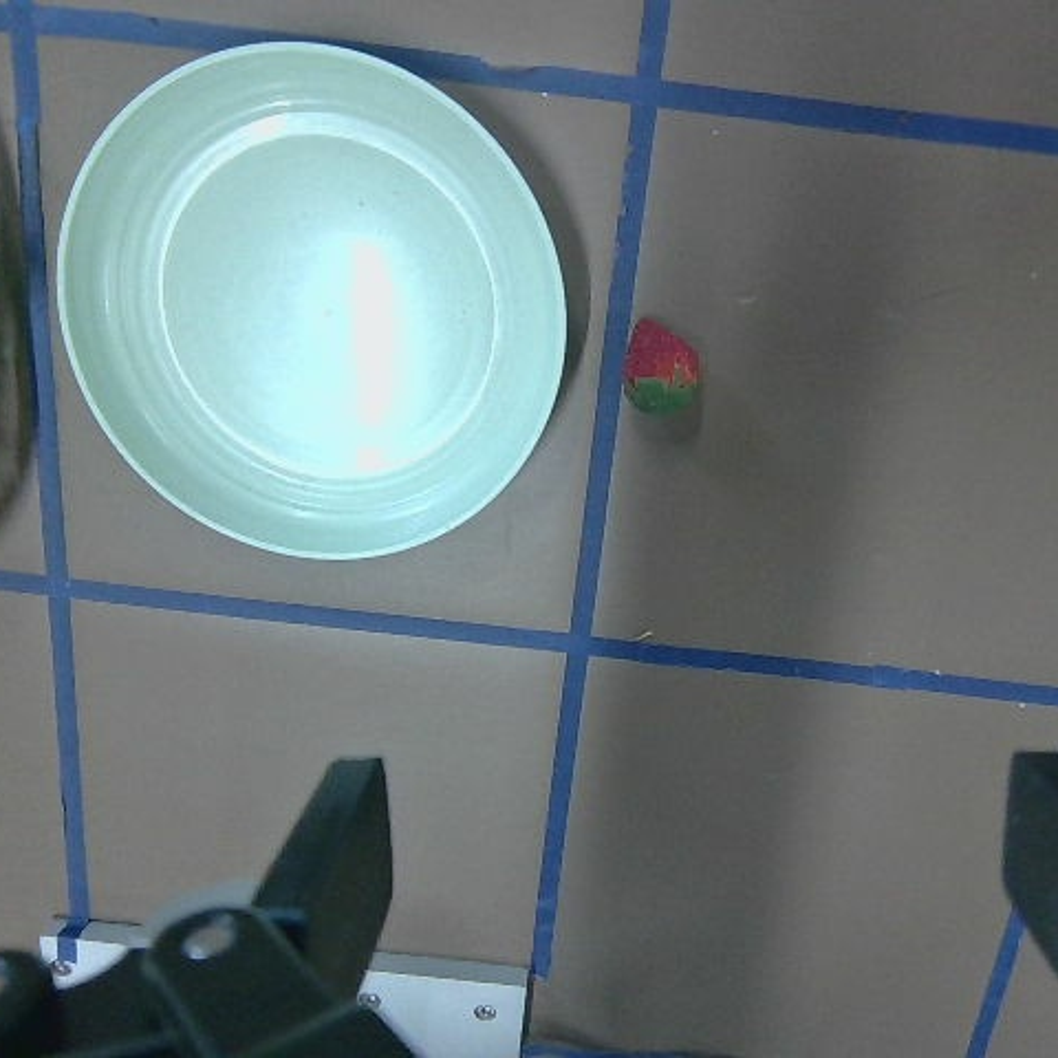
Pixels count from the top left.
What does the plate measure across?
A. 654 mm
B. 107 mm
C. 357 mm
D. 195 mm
D.
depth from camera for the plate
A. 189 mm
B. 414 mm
B.
